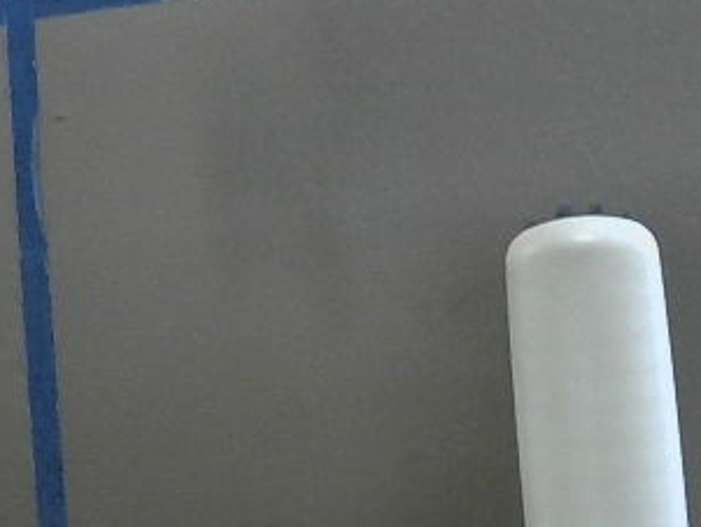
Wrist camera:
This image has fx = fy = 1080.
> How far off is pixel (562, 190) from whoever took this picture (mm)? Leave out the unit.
321
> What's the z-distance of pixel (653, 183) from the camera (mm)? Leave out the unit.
314
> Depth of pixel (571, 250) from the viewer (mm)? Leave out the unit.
262
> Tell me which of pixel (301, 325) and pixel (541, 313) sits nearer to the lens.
pixel (541, 313)
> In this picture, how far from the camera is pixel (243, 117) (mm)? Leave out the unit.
345
